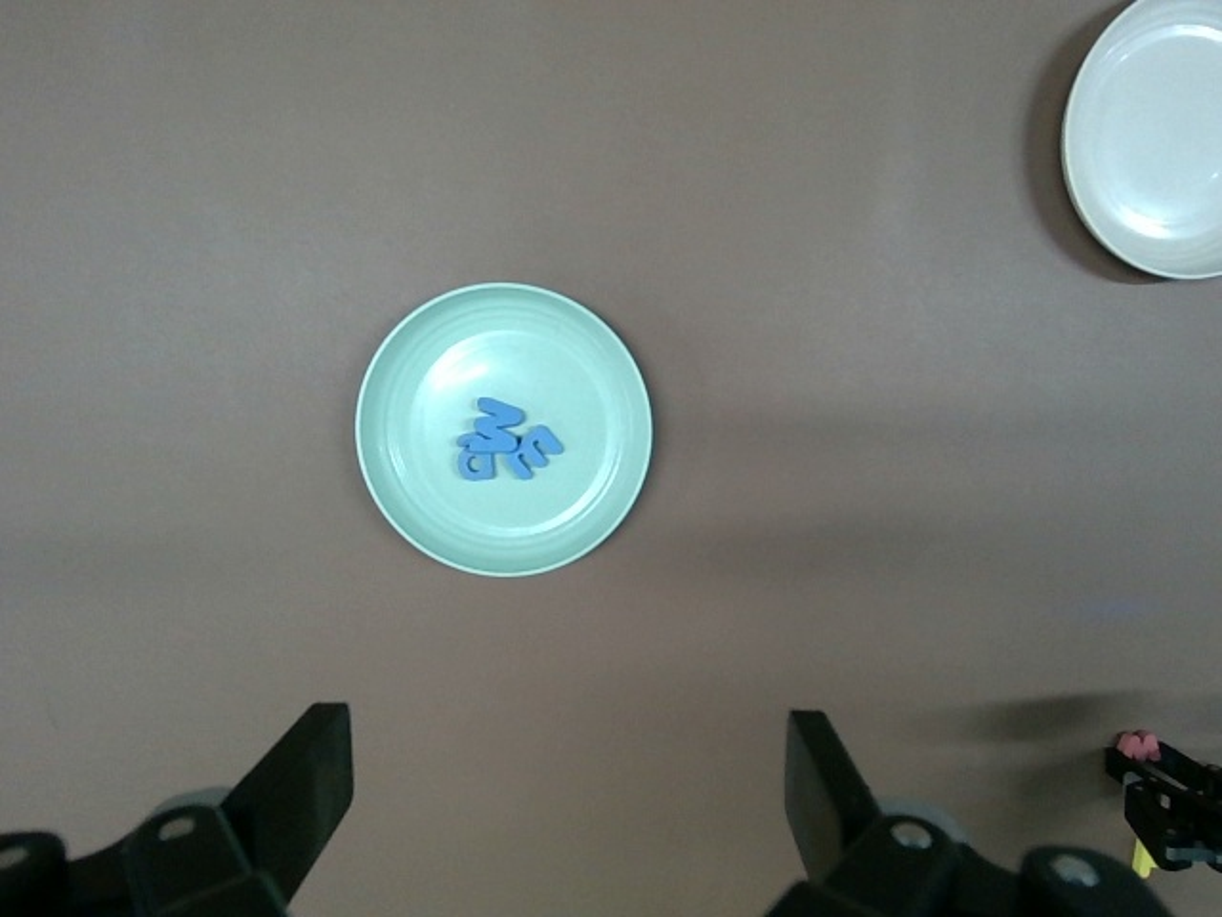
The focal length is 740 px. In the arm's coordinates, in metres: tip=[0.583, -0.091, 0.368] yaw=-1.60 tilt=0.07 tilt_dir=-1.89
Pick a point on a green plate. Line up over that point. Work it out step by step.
Green plate: at (464, 472)
Spot straight below the gripper: (567, 498)
Offset right in the picture: about -0.071 m
Offset up in the picture: about 0.022 m
Picture right, in the arm's axes = (cos(yaw), sin(yaw)) = (cos(-1.60), sin(-1.60)) = (-0.029, -1.000)
Picture up, in the arm's axes = (-sin(yaw), cos(yaw)) = (1.000, -0.029)
Move = offset right * picture right + offset up * picture up = -0.071 * (-0.029, -1.000) + 0.022 * (1.000, -0.029) = (0.024, 0.070) m
New position = tip + move = (0.583, -0.091) + (0.024, 0.070) = (0.607, -0.021) m
Distance to move = sqrt(0.024^2 + 0.070^2) = 0.074 m
Lined up already (within 0.02 m)? 0.074 >= 0.02, so no
